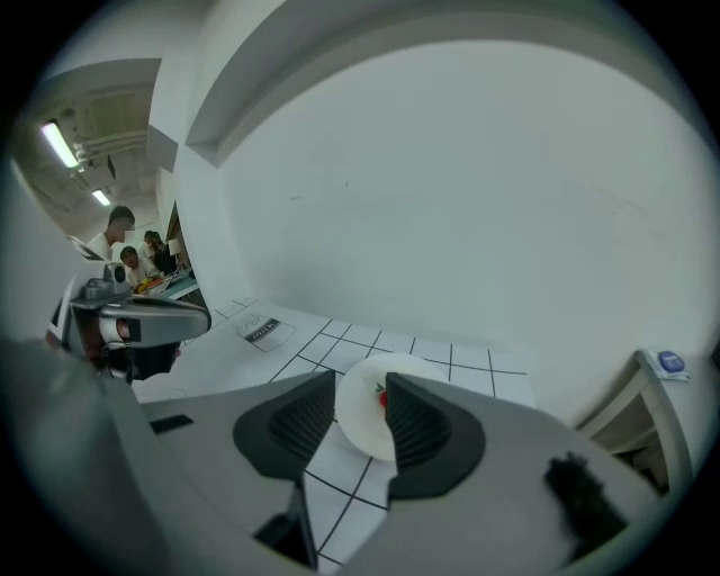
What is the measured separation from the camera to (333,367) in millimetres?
257

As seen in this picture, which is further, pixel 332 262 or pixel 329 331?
pixel 332 262

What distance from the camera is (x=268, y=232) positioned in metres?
0.531

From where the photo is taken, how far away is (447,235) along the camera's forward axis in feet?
0.899

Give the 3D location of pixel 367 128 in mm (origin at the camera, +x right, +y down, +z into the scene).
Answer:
(10, -303, 256)

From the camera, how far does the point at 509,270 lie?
23.8cm

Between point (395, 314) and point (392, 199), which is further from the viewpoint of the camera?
point (395, 314)

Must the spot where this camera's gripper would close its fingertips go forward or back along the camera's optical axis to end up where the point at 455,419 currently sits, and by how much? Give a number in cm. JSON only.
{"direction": "back", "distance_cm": 5.6}

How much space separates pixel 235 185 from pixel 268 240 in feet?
1.010

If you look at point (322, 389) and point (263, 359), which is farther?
point (263, 359)

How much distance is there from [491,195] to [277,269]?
64.3cm

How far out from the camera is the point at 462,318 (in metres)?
0.316

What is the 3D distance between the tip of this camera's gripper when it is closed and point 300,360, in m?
0.206

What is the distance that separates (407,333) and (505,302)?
0.744 feet

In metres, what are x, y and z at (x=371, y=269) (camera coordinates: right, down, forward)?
(0.022, -0.040, 0.385)

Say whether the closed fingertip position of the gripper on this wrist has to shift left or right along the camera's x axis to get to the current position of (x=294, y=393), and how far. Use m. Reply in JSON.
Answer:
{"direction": "left", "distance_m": 0.026}

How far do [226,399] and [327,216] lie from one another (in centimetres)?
40.1

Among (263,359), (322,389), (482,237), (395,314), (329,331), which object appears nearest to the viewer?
(322,389)

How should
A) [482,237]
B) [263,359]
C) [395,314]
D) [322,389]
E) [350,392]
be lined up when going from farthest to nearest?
[395,314], [263,359], [482,237], [350,392], [322,389]

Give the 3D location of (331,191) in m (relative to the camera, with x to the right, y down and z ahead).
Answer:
(-0.070, -0.217, 0.355)

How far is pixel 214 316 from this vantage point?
409mm

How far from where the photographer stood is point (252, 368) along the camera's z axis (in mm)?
252

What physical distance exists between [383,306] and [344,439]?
293 mm

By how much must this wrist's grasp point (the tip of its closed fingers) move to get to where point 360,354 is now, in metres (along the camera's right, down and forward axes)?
(0.005, 0.063, 0.171)

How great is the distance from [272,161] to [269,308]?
0.432 metres

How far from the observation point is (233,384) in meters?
0.218

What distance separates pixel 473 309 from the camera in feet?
0.979
